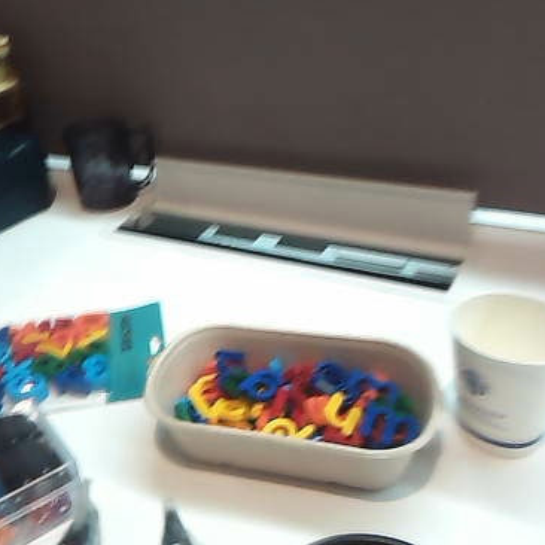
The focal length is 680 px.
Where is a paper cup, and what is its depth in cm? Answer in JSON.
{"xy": [514, 341], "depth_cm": 43.7}
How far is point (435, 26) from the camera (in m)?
0.610
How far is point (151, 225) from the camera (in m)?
0.785
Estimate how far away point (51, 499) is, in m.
0.417
